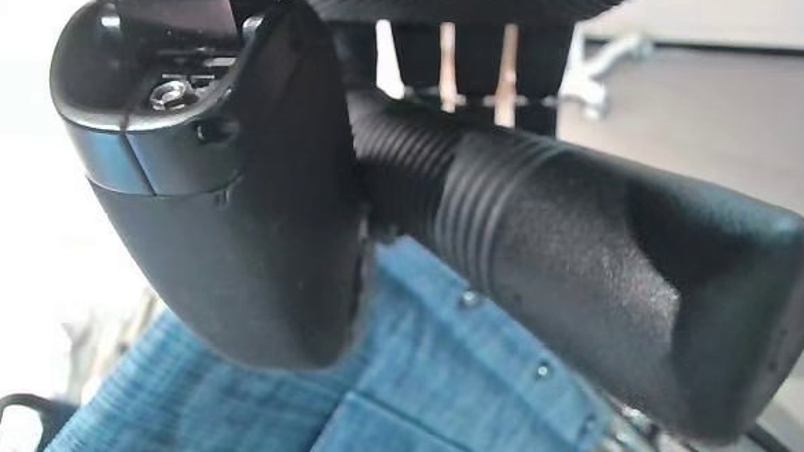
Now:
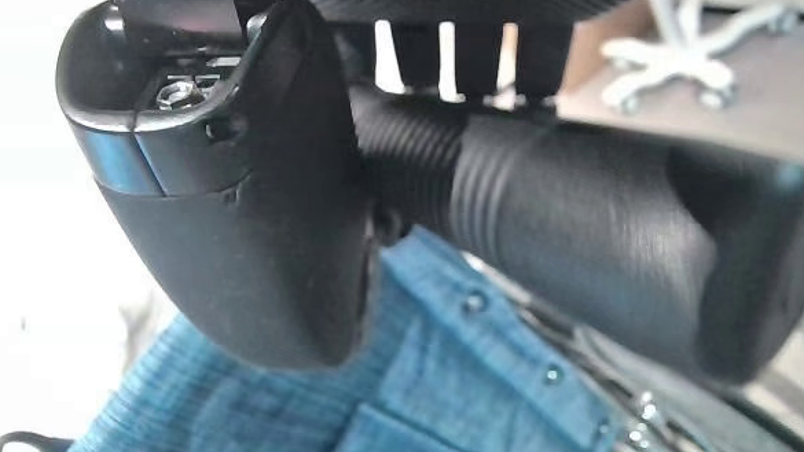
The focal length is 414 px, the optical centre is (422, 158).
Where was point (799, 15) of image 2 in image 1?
[654, 43]
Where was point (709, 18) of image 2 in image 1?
[590, 49]
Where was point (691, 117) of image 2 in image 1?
[581, 128]
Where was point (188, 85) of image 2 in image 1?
moved
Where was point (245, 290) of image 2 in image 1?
moved
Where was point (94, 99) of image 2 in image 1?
on the gripper
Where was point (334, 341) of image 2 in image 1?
on the gripper
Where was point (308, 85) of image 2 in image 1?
on the gripper
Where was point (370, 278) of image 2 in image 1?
on the gripper
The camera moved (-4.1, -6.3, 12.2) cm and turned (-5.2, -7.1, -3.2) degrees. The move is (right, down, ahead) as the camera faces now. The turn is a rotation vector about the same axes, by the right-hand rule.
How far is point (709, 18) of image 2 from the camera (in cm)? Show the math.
In image 1: (590, 49)
Lens distortion: small
With the camera's turn undone = (590, 49) rotated by (5.2, 7.1, 3.2) degrees = (667, 11)
Disparity in x = 667 - 709 = -42 px
Pixels from centre = 667 - 422 = 245 px
Depth = (focal length · move right - pixels from centre · move ahead) / disparity = (414 · (-4.1) - 245 · 12.2) / (-42) = (-1697.4 - 2989) / (-42) = -4686.4 / (-42) = 111.6 cm
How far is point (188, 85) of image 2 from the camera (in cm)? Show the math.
In image 1: it moved, so can't triangulate
Depth by eye ≈ 6.3 cm
